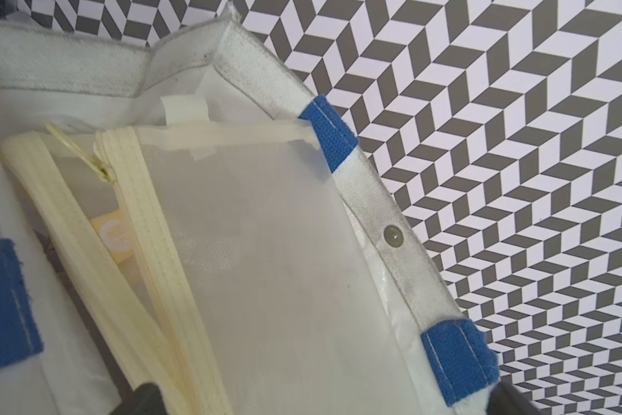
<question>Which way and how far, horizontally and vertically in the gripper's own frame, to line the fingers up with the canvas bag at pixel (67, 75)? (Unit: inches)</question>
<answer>left: 3.7, then up: 2.1</answer>
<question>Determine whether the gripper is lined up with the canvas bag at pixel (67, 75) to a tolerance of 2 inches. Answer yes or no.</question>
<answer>no</answer>
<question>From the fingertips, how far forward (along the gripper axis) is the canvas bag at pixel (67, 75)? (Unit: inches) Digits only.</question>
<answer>3.8</answer>
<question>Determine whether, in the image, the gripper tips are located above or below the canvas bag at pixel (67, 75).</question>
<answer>below</answer>
